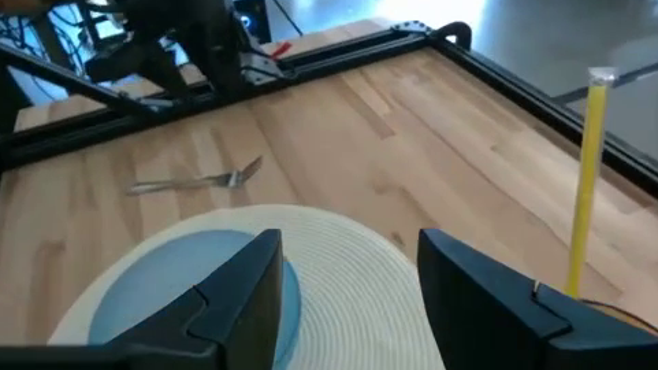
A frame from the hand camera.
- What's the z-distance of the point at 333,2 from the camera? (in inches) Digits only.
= 124.0
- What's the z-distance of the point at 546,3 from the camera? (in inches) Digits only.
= 114.0
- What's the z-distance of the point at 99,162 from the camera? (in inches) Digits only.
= 24.6
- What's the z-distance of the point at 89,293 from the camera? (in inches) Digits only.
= 17.8
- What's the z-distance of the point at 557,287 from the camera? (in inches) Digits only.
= 16.5
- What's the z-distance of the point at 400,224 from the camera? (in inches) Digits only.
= 19.4
